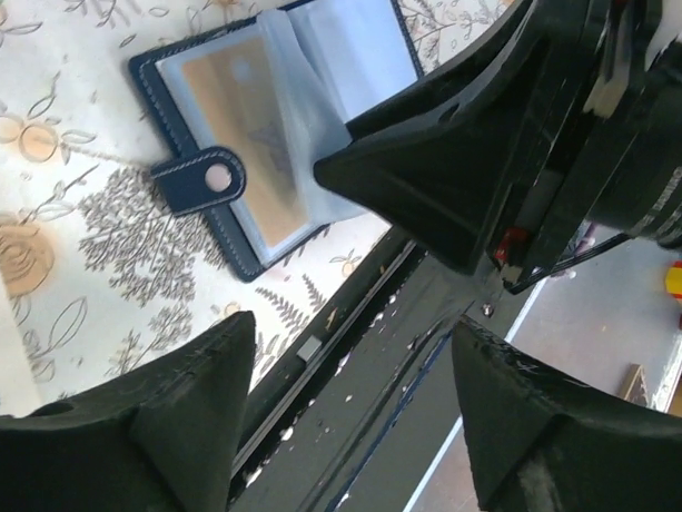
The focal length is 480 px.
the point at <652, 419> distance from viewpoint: 7 centimetres.
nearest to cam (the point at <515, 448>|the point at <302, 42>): The point at <515, 448>.
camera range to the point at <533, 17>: 11 centimetres.
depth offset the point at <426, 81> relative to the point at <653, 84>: 7 centimetres.
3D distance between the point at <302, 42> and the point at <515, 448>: 21 centimetres.
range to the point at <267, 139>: 22 centimetres.
